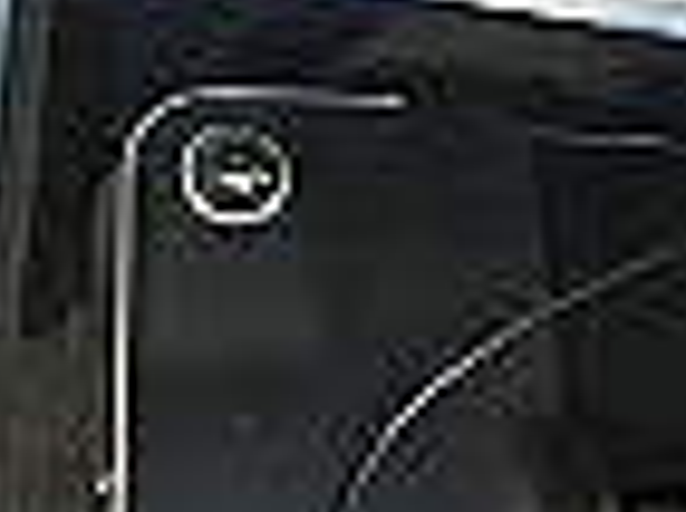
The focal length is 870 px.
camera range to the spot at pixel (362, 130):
49.5 cm
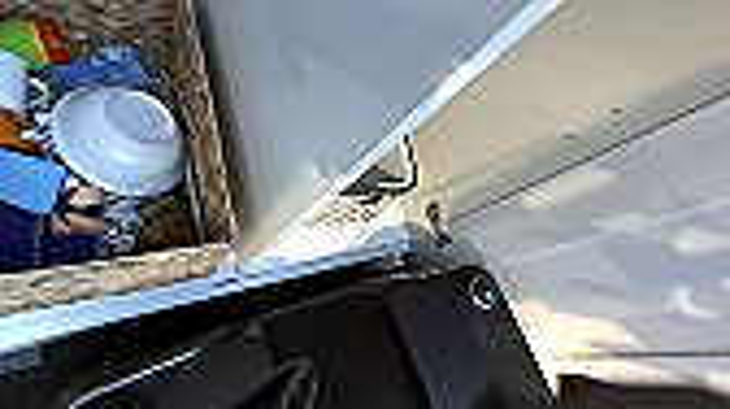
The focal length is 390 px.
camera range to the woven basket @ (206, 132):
53.6 cm
